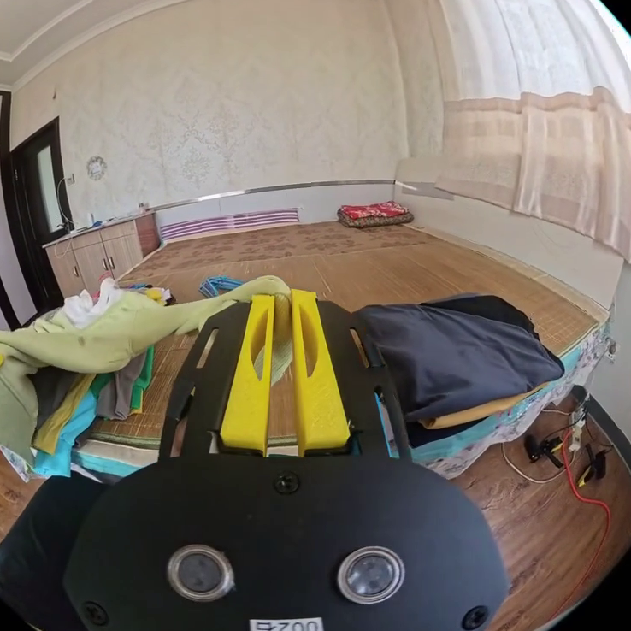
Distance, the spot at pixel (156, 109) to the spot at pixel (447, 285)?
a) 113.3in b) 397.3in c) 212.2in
a
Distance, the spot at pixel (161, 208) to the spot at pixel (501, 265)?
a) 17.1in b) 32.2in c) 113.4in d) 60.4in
c
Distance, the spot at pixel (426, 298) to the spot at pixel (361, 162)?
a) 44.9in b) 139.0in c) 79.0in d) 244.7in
c
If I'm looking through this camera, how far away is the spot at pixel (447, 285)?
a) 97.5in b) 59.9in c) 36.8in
c
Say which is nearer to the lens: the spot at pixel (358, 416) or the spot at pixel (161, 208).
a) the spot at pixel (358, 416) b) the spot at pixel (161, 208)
a
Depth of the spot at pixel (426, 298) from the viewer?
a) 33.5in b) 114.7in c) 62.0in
a
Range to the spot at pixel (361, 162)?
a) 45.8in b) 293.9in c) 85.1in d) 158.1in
c
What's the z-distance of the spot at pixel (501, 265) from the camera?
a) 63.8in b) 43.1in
b
